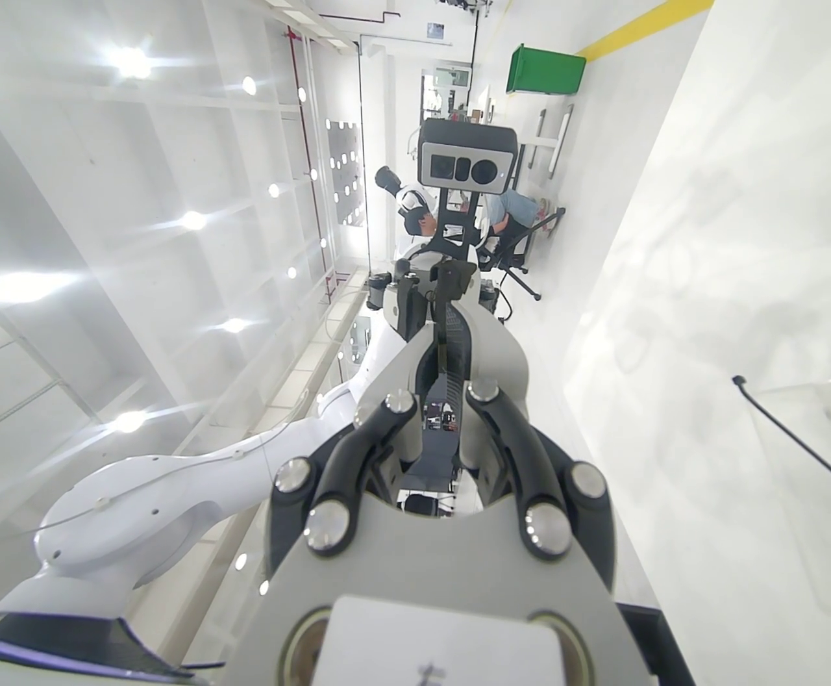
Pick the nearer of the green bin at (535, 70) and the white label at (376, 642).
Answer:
The white label
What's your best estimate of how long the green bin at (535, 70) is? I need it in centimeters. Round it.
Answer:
49 centimeters
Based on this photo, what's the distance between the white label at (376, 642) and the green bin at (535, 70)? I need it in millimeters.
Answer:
2635 millimeters
